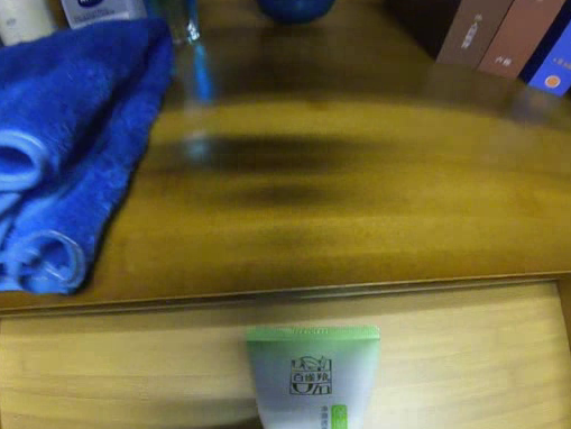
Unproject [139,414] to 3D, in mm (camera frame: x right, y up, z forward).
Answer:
(-91, -128, 174)

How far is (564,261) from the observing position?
5.70 inches

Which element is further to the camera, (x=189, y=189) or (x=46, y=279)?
(x=189, y=189)

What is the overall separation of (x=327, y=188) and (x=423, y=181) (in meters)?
0.047

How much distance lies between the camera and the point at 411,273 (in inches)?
5.50

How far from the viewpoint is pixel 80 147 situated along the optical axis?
0.428 ft

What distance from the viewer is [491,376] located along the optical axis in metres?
0.189

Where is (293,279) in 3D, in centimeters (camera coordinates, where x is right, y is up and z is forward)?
(0.3, -2.8, 13.8)

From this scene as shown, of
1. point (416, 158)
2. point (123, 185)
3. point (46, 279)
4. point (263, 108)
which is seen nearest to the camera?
point (46, 279)

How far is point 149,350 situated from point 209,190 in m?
0.116

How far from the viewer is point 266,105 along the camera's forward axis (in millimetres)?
200

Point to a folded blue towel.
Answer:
[7, 165]

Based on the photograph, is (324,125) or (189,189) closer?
(189,189)

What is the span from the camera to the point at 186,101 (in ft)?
0.668

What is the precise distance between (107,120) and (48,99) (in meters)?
0.038

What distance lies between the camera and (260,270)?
14.0 centimetres

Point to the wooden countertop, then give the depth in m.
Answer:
(377, 188), 0.165 m

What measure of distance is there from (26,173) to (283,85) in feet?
0.497

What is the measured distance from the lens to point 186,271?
139mm

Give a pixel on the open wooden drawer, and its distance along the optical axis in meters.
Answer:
[130,401], 0.178 meters
